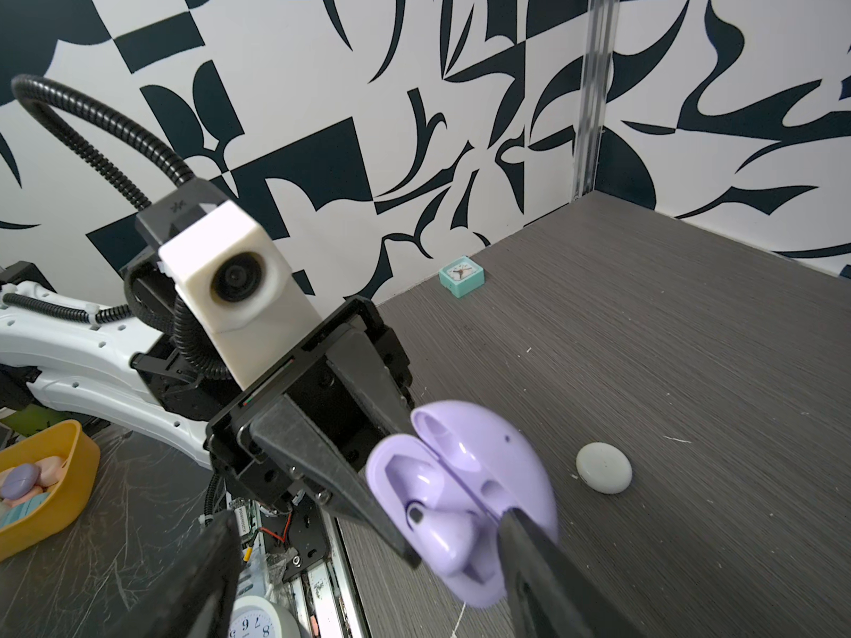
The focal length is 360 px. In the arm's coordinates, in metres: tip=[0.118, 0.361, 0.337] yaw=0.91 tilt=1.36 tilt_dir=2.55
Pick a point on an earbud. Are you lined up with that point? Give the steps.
Earbud: pixel (447, 532)
Spot straight below the gripper: below the picture
Offset right in the picture ≈ 0.020 m
Offset up in the picture ≈ -0.002 m
Picture right, in the arm's axes = (cos(yaw), sin(yaw)) = (cos(0.91), sin(0.91)) = (0.614, 0.790)
Picture up, in the arm's axes = (-sin(yaw), cos(yaw)) = (-0.790, 0.614)
Move = offset right · picture right + offset up · picture up = 0.020 · (0.614, 0.790) + (-0.002) · (-0.790, 0.614) = (0.014, 0.015) m
New position = tip + move = (0.118, 0.361) + (0.014, 0.015) = (0.132, 0.376) m
Length of the move = √(0.014² + 0.015²) = 0.021 m
Lined up (within 0.02 m)? 0.021 ≥ 0.02, so no
